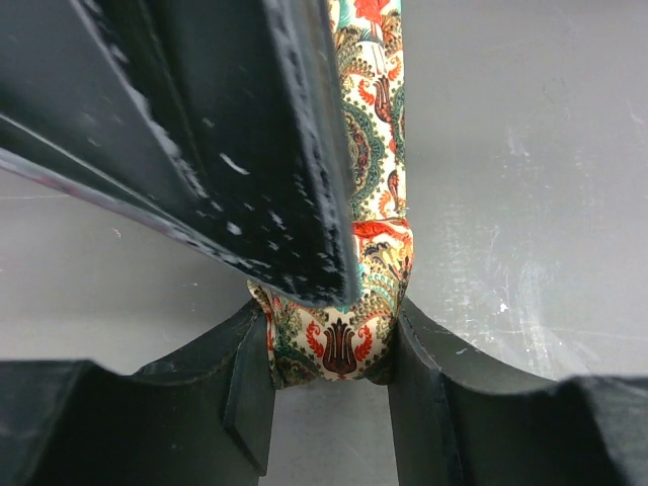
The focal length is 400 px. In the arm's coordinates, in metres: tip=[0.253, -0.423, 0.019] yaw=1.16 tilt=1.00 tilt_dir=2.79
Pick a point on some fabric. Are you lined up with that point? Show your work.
Fabric: at (331, 343)
Spot straight below the gripper: (331, 294)
Offset right in the picture ≈ 0.005 m
Offset up in the picture ≈ -0.013 m
Picture right, in the arm's axes = (cos(yaw), sin(yaw)) = (cos(1.16), sin(1.16)) = (0.399, 0.917)
Picture up, in the arm's axes = (-sin(yaw), cos(yaw)) = (-0.917, 0.399)
Move = offset right × picture right + offset up × picture up = 0.005 × (0.399, 0.917) + (-0.013) × (-0.917, 0.399) = (0.014, -0.001) m
New position = tip + move = (0.253, -0.423) + (0.014, -0.001) = (0.267, -0.424) m
Distance to move = √(0.014² + (-0.001)²) = 0.014 m
Lined up (within 0.02 m)? 0.014 < 0.02, so yes
